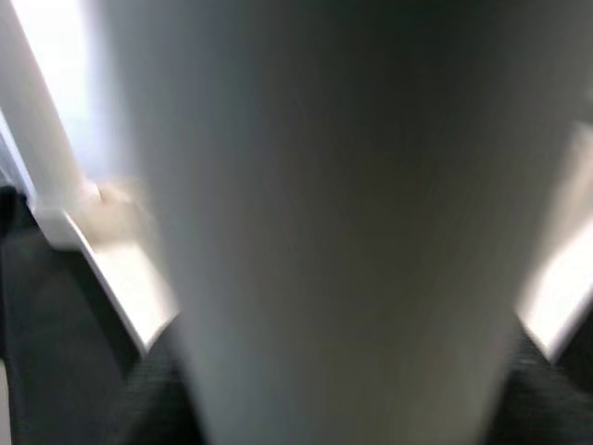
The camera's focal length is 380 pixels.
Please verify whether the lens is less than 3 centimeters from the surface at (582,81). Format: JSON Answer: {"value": false}
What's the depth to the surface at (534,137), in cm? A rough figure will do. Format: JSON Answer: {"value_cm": 4}
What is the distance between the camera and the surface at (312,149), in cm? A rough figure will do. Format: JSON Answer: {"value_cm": 5}
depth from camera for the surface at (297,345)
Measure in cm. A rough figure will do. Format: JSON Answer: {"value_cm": 6}
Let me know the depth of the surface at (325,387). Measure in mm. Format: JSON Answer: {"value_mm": 60}
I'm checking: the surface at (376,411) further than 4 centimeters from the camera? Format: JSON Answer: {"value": true}
